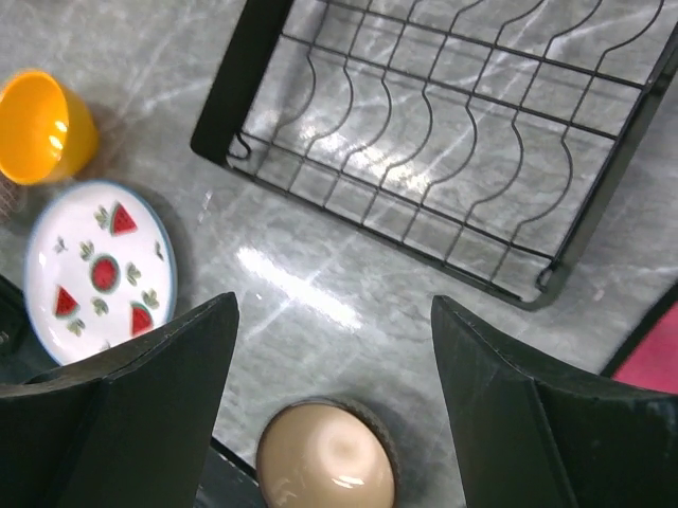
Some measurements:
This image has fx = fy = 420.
The z-distance from the camera to the brown bowl near (325, 452) is 35 centimeters.
